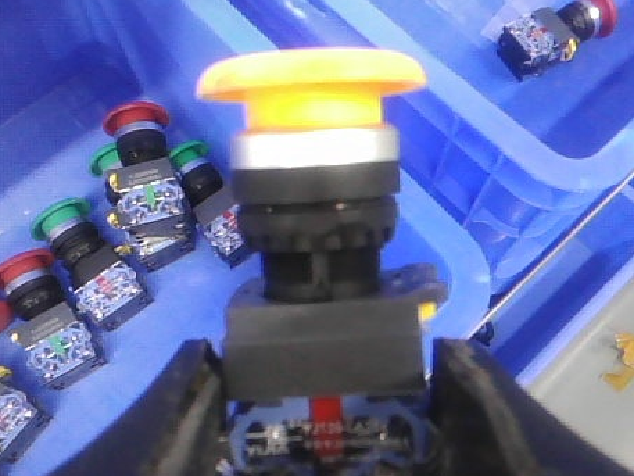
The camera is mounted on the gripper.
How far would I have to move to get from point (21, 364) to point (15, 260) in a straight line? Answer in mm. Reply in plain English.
Between point (21, 364) and point (15, 260), the distance is 62 mm.

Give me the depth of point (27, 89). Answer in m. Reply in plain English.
The camera sees point (27, 89) at a depth of 0.455 m.

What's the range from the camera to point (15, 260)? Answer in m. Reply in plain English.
Point (15, 260) appears at a camera distance of 0.394 m.

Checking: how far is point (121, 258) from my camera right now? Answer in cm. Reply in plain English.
From the viewpoint of this photo, point (121, 258) is 40.2 cm away.

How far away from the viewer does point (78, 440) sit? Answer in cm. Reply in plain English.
The camera sees point (78, 440) at a depth of 39.1 cm.

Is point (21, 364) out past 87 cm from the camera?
no

